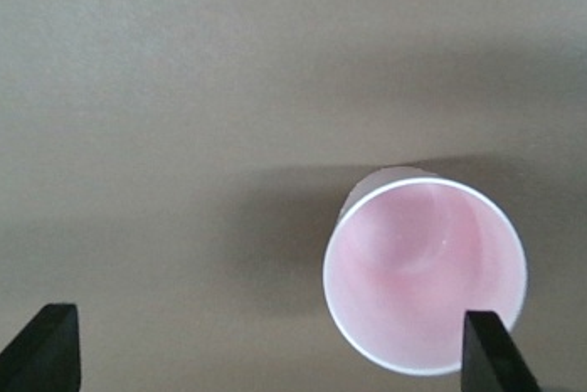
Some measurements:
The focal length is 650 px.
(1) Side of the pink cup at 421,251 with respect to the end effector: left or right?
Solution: Right
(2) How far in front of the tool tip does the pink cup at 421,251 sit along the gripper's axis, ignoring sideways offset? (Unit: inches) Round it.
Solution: About 6 in
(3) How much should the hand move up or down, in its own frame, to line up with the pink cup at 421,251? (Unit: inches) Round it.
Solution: 1 in down
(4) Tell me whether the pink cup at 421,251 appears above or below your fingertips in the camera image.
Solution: Above
